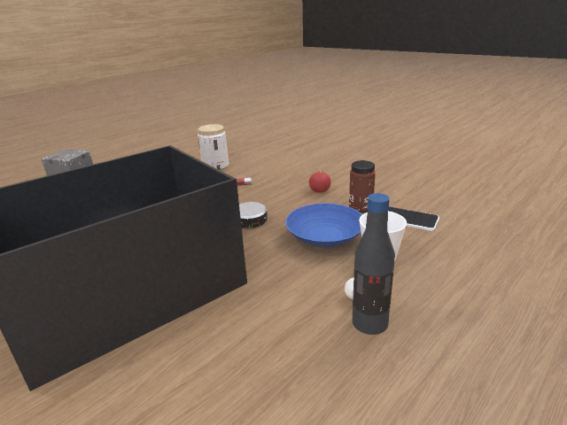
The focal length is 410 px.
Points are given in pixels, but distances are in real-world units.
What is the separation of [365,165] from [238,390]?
0.616m

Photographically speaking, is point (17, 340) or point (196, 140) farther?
point (196, 140)

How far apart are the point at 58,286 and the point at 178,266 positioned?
0.586 ft

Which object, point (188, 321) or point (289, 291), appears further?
point (289, 291)

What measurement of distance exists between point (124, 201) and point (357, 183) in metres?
0.533

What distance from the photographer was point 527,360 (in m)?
0.606

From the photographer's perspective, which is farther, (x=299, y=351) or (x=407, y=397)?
(x=299, y=351)

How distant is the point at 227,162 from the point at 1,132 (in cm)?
124.8

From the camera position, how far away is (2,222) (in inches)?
28.61

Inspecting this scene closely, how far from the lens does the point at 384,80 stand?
261.6 centimetres

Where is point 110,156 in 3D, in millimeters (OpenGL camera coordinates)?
(-638, 207, -1519)

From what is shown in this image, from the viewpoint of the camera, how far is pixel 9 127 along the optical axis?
6.464 ft

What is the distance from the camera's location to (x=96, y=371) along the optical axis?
2.046 ft

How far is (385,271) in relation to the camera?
0.611 metres

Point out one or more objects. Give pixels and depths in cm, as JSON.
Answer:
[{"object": "can", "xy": [252, 215], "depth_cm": 97.6}, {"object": "jar", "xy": [213, 145], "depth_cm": 129.7}, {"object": "bottle", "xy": [374, 270], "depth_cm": 60.8}]

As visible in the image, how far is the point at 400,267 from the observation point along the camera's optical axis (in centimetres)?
82.4

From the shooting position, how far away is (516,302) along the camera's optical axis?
2.359ft

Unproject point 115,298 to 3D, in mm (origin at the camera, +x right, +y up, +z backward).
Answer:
(-257, -132, -632)
